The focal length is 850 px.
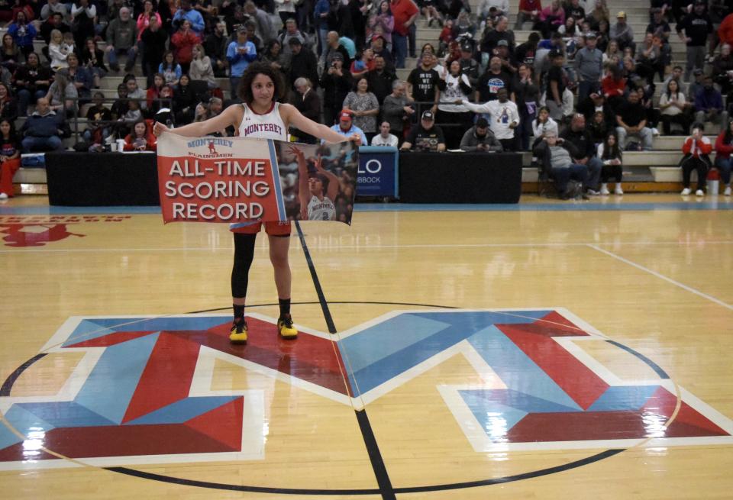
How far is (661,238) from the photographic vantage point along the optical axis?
11.1 metres

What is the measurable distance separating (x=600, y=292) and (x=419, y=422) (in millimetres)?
3748

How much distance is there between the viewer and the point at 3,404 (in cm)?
507

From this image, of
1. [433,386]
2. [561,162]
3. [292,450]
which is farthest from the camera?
[561,162]

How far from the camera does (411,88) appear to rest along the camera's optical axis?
637 inches

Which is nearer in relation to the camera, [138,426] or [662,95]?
[138,426]

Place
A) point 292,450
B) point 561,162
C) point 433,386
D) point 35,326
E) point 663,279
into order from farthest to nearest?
point 561,162 → point 663,279 → point 35,326 → point 433,386 → point 292,450

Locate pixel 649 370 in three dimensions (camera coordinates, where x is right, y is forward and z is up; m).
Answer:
(1.93, 5.77, -0.82)

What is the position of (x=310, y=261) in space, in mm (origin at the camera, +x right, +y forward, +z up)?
(-625, 9430, -128)

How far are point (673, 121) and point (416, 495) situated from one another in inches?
628

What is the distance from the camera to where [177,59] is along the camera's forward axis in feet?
56.7

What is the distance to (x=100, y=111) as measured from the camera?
16203 mm

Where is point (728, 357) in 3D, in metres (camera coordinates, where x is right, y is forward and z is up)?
(2.60, 6.09, -0.77)

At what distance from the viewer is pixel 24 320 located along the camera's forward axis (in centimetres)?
698

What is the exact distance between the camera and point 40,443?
4.52m

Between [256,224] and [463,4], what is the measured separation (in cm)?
1477

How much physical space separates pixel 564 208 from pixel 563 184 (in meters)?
1.39

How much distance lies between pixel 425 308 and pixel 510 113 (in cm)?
904

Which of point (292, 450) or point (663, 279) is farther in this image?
point (663, 279)

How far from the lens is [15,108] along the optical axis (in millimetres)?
16109

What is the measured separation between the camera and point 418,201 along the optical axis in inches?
574

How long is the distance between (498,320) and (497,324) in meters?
0.13

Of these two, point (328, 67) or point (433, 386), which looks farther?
point (328, 67)
